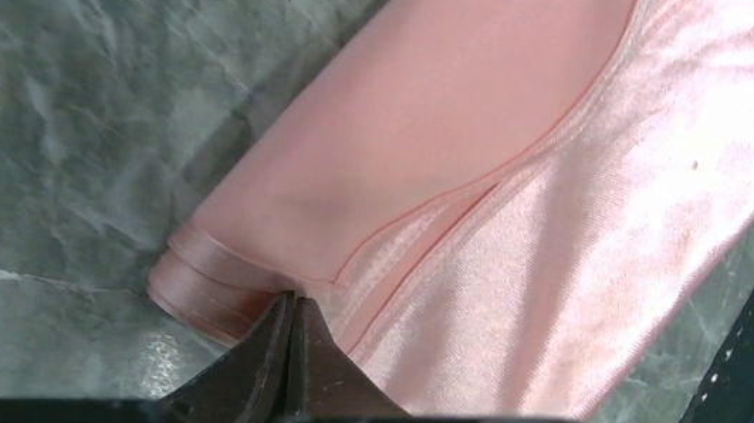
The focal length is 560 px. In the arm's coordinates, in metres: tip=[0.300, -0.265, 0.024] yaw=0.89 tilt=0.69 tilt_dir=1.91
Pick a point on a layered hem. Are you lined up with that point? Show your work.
Layered hem: at (215, 290)
Where the gripper would land, going straight down: (283, 294)
Error right in the image ≈ -0.020 m
Error up in the image ≈ 0.006 m
Image right, in the arm's axes = (cos(yaw), sin(yaw)) = (cos(0.89), sin(0.89)) = (0.629, 0.777)
Image up, in the arm's axes = (-sin(yaw), cos(yaw)) = (-0.777, 0.629)
Move = error right × image right + error up × image up = -0.020 × (0.629, 0.777) + 0.006 × (-0.777, 0.629) = (-0.017, -0.012) m
New position = tip + move = (0.300, -0.265) + (-0.017, -0.012) = (0.283, -0.277) m
Distance to move = √((-0.017)² + (-0.012)²) = 0.021 m
Lined up (within 0.02 m)? 0.021 ≥ 0.02, so no
